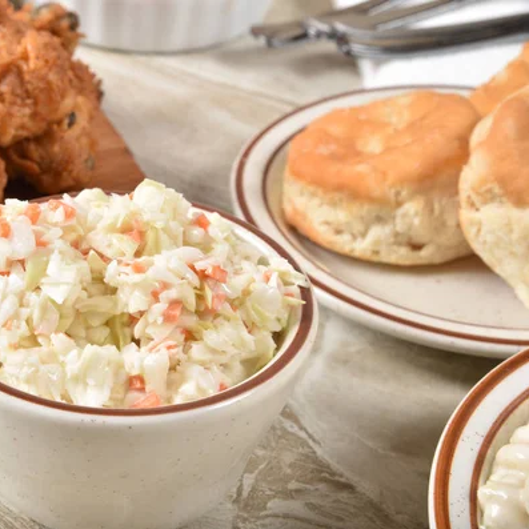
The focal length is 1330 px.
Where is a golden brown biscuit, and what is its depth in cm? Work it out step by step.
Position in the image: (383, 179)
Edge pixels: (287, 219), (477, 120)
Size in the image = √((477 − 287)² + (219 − 120)²) = 214 px
Real size ≈ 7.0 cm
Depth = focal length × real size / size in the image = 1330 × 7.0 / 214 = 43.5 cm
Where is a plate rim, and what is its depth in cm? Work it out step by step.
Position in the image: (353, 303)
Edge pixels: (260, 132), (492, 356)
Size in the image = √((492 − 260)² + (356 − 132)²) = 322 px
Real size ≈ 9.6 cm
Depth = focal length × real size / size in the image = 1330 × 9.6 / 322 = 39.7 cm
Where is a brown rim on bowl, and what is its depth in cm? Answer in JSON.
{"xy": [115, 412], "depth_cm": 30.7}
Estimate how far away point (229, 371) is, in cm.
32.6
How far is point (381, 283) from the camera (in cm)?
43.7
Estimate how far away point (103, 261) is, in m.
0.34
